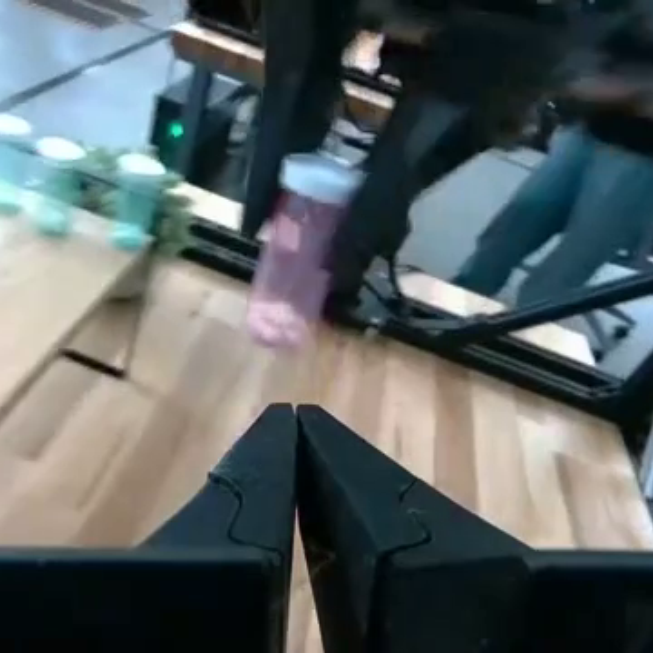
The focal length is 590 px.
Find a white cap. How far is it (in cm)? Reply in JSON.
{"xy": [316, 178], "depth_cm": 19.2}
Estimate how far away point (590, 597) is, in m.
0.035
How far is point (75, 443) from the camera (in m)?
0.455
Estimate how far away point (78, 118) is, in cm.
291.9
